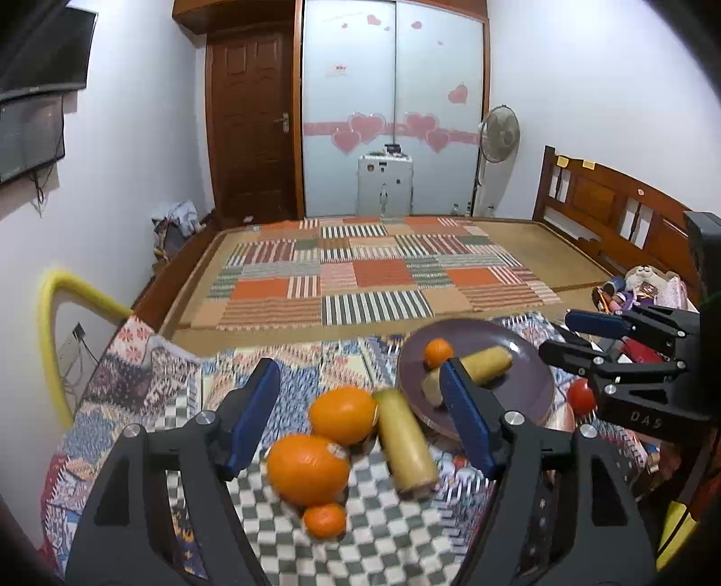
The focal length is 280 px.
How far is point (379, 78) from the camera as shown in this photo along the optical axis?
1607 millimetres

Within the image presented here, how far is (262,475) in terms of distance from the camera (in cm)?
19.6

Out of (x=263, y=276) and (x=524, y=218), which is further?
(x=524, y=218)

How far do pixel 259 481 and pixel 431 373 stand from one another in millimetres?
198

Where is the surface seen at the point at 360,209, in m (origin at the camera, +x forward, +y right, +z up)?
(1.825, -0.004, 0.552)

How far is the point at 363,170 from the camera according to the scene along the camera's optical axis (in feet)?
5.47

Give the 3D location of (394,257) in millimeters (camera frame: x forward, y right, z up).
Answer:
(996, 118, 122)

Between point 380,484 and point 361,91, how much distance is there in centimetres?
219.1

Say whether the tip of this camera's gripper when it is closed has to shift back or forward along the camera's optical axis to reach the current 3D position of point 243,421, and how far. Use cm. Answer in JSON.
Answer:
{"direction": "back", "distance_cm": 5.8}

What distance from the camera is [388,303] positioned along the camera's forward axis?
76.2 cm

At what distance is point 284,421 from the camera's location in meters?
0.26

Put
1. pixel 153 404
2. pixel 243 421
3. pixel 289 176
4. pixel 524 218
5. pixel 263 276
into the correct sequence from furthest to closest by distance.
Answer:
pixel 289 176
pixel 524 218
pixel 263 276
pixel 153 404
pixel 243 421

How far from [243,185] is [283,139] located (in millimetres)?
591

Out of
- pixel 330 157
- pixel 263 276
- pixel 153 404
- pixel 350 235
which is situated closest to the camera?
pixel 153 404

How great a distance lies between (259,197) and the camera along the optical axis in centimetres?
248.7

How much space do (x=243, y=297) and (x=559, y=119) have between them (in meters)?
1.92

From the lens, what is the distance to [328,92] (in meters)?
1.63

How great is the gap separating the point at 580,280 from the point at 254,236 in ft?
4.72

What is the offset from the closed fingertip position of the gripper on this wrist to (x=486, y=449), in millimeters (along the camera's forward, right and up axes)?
(-68, 35, -9)

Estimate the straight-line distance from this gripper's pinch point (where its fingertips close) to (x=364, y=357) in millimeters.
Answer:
224

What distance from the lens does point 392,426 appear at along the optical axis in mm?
229

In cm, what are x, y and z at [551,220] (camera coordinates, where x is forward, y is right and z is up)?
(141.9, 120.7, 44.9)

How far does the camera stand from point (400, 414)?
23.8 centimetres

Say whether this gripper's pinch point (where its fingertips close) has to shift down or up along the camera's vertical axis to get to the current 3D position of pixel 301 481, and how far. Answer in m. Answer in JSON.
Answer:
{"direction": "down", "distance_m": 0.101}

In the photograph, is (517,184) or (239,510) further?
(517,184)

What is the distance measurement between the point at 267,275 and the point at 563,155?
5.707 feet

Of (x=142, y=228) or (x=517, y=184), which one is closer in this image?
(x=142, y=228)
